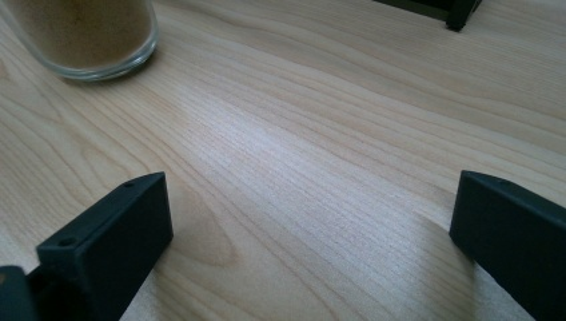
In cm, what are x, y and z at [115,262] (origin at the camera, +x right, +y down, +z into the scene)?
(-3.8, 2.3, 6.6)

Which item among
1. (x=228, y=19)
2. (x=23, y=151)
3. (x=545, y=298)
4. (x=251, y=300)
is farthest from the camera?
(x=228, y=19)

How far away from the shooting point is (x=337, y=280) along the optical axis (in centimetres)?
11.7

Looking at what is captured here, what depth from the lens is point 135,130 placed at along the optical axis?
0.539ft

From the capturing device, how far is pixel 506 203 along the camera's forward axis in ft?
0.256

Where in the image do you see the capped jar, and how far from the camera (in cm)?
[83, 36], 16.1 cm

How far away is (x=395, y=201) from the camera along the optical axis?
0.139m

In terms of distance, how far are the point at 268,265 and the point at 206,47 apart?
16.5cm

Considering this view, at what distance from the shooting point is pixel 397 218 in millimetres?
134

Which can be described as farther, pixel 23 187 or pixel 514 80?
pixel 514 80

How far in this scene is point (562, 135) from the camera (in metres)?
0.165

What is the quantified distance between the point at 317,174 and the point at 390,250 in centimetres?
4.9

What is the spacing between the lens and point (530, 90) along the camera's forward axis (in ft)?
0.619

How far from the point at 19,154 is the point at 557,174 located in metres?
0.283

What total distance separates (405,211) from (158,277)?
0.108m

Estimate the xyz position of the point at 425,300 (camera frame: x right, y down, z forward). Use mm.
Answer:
(56, 54, 113)

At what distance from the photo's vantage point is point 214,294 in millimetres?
114

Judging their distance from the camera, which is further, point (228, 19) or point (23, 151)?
point (228, 19)
